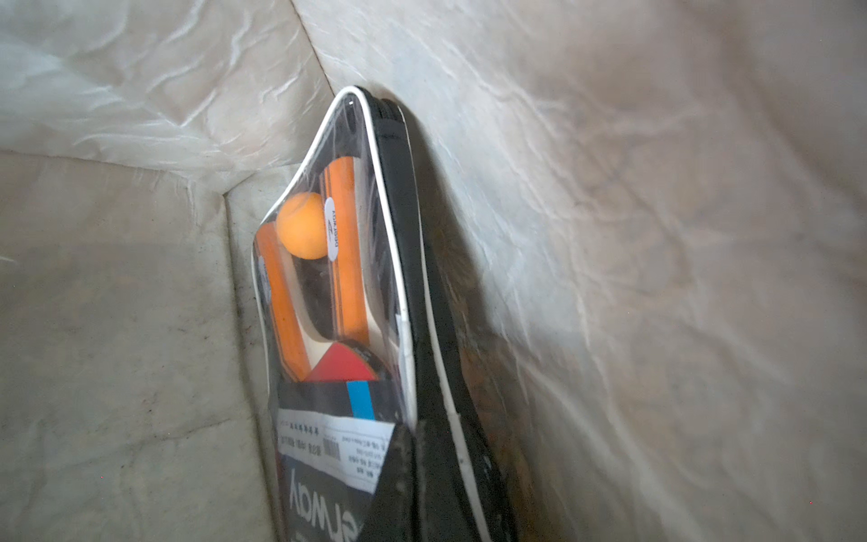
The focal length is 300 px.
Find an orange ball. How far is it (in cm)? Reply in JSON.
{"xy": [299, 224], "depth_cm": 15.1}
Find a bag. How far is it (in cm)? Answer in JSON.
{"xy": [386, 469], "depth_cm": 7.3}
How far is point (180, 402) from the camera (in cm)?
18.2
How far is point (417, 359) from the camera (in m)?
0.091
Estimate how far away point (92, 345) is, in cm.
17.0
